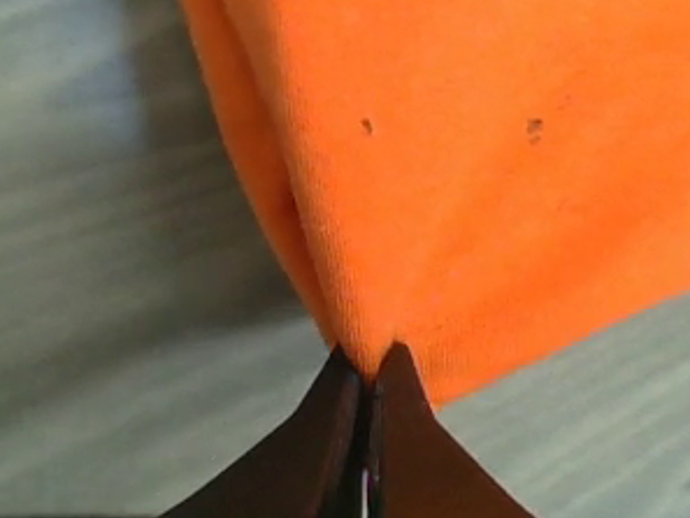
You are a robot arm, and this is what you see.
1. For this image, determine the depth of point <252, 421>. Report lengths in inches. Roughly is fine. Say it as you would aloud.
seven inches
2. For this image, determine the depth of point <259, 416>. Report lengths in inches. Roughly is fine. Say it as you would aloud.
seven inches
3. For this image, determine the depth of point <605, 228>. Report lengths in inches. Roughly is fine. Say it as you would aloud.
seven inches
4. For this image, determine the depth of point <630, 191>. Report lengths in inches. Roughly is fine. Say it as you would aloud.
seven inches
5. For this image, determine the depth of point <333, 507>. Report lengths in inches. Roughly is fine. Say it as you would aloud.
three inches
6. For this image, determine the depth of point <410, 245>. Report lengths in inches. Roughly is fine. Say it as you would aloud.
six inches
